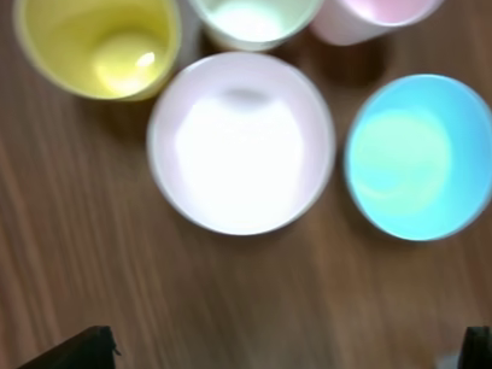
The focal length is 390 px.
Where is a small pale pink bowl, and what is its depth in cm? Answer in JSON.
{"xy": [242, 132], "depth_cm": 30.1}
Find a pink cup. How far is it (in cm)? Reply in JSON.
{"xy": [370, 17], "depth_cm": 23.0}
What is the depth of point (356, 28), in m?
0.246
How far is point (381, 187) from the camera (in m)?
0.329
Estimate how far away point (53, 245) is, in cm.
28.6
